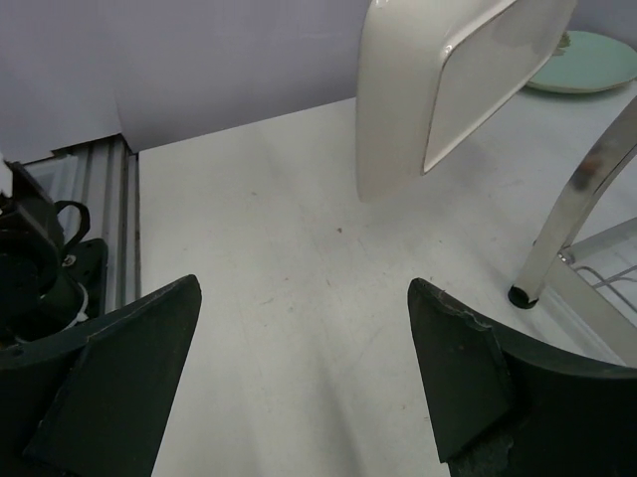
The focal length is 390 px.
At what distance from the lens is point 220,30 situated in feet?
1.673

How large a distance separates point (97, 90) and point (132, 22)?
105 mm

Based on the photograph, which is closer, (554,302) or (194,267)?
(554,302)

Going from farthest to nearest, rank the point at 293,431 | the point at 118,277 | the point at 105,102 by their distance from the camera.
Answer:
1. the point at 105,102
2. the point at 118,277
3. the point at 293,431

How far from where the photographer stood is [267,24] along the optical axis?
0.521 metres

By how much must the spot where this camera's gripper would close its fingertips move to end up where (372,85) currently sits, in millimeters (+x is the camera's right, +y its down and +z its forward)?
(36, -104, 65)

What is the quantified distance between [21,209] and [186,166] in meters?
0.267

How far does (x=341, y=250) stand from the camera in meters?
0.394

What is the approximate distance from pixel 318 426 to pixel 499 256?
228mm

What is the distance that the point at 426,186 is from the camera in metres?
0.445

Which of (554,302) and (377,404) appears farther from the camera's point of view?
(554,302)

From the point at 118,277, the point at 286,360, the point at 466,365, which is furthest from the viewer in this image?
the point at 118,277

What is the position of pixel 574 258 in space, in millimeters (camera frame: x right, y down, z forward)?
(186, 10, 280)

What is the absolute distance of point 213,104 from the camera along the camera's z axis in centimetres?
57.8

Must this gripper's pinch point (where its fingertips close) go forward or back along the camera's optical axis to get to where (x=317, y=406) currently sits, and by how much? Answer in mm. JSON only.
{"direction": "forward", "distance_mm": 145}

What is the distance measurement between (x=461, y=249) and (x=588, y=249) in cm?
11.3

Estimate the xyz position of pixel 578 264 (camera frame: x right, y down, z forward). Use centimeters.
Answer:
(23.9, 1.9, 35.4)

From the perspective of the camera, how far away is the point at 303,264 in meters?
0.387

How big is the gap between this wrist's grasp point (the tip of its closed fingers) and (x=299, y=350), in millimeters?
191

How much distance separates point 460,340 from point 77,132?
2.012 feet

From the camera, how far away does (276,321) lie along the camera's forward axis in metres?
0.347

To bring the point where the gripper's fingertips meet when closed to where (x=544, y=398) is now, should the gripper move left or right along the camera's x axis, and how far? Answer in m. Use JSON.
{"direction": "right", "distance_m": 0.042}

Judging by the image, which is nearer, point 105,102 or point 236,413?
point 236,413

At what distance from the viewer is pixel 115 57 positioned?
0.495 meters

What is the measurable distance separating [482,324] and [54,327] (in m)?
0.352

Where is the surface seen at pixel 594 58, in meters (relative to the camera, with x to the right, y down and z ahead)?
(0.412, -0.279, 0.576)

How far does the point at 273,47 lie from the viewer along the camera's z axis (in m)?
0.546
